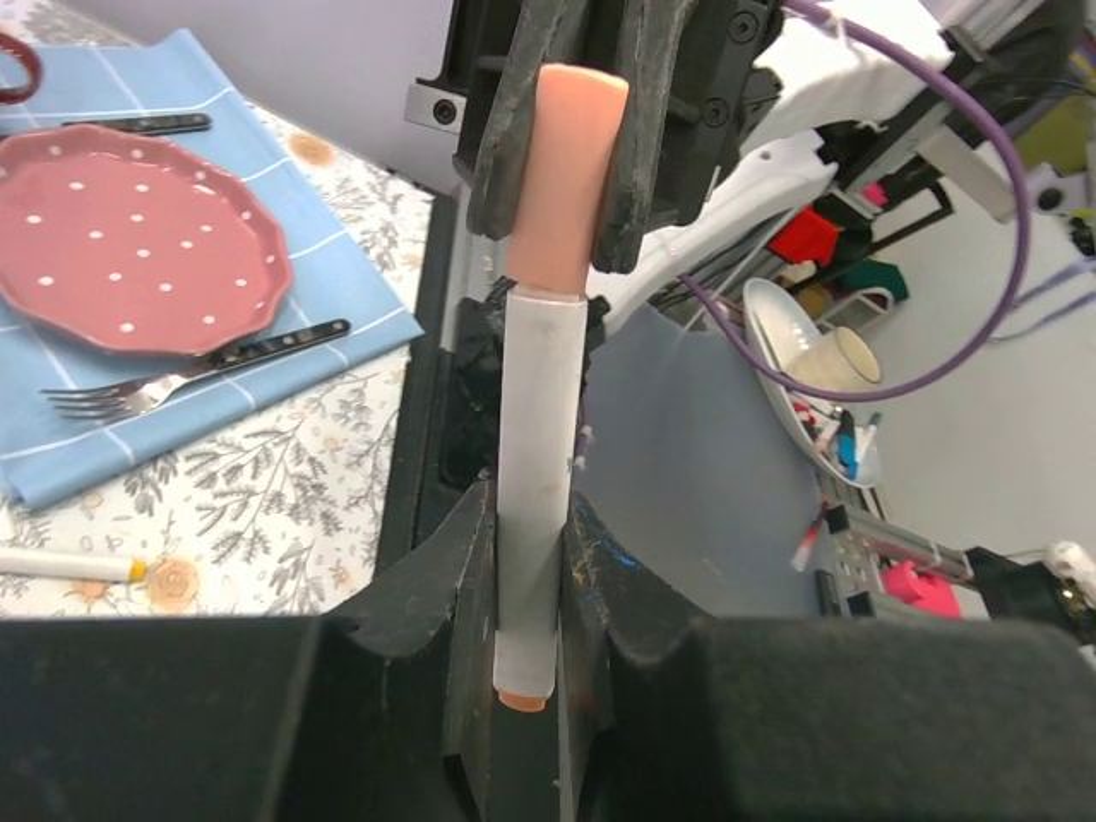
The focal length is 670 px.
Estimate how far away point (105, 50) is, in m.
0.55
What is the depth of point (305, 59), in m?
0.62
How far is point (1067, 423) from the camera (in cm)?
190.9
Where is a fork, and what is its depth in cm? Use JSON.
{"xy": [190, 375], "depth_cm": 43.3}
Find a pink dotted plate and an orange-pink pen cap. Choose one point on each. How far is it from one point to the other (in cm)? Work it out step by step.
Pink dotted plate: pixel (139, 240), depth ≈ 46.1 cm
Orange-pink pen cap: pixel (574, 172), depth ≈ 9.1 cm
Gap in the image plane ≈ 29.3 cm
Depth gap = 46.1 − 9.1 = 37.0 cm
Straight-line distance = √(gap in the image plane² + depth gap²) = √(29.3² + 37.0²) = 47.2 cm
